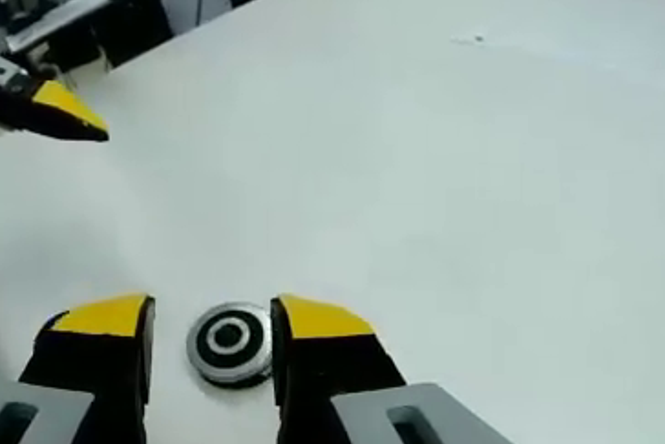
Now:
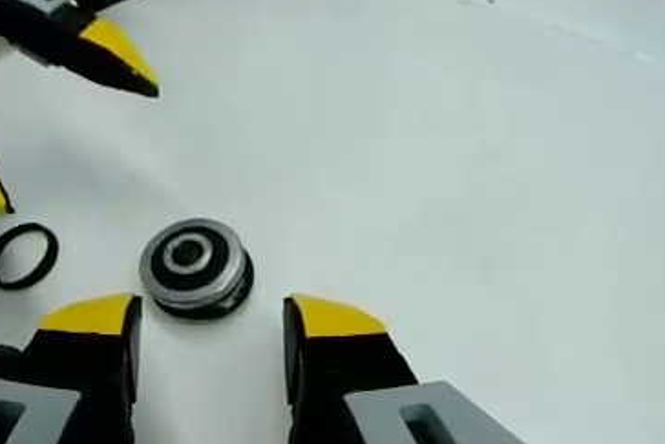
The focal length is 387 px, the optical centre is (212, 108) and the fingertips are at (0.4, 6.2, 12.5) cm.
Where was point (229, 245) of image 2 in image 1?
[261, 324]
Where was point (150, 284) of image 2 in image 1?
[194, 358]
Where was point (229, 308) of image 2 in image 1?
[262, 378]
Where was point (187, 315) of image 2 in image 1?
[228, 386]
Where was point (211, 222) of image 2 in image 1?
[241, 303]
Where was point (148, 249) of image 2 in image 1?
[194, 329]
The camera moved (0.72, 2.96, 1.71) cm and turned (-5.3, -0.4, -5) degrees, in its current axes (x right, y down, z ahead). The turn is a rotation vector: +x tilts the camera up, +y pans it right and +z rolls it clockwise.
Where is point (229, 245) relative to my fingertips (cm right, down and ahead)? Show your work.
Match in image 1: (261, 324)
Lens distortion: too large to triangulate
Depth ≈ 14.1 cm
Right of the camera ≈ 0.6 cm
Down from the camera ≈ 5.2 cm
From the fingertips = (right, down, depth) - fingertips = (0.6, 5.2, 14.1) - (0.4, 6.2, 12.5) = (0.2, -1.0, 1.6) cm
Between the fingers? no
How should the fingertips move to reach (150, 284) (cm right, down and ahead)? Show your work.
Match in image 1: (194, 358)
Lens distortion: too large to triangulate
Depth ≈ 13.4 cm
Right of the camera ≈ -2.3 cm
Down from the camera ≈ 6.6 cm
From the fingertips = (right, down, depth) - fingertips = (-2.3, 6.6, 13.4) - (0.4, 6.2, 12.5) = (-2.7, 0.4, 0.9) cm
Between the fingers? maybe
